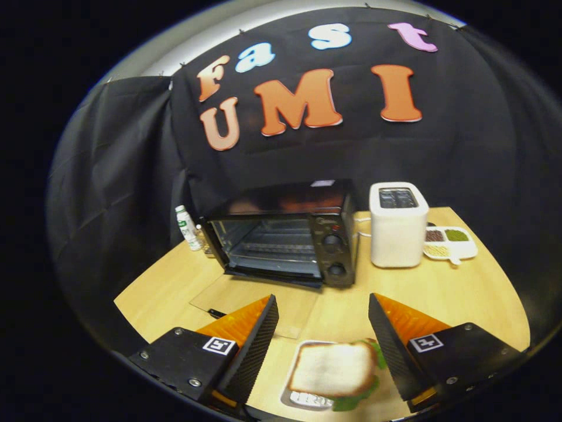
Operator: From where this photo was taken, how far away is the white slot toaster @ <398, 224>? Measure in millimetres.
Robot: 294 mm
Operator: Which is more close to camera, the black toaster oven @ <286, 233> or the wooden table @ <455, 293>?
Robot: the wooden table
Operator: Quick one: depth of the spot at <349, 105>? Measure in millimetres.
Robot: 551 mm
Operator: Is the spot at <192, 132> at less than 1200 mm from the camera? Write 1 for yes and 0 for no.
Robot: 1
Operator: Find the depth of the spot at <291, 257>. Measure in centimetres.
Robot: 45.2 cm
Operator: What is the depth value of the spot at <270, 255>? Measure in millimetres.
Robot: 481 mm
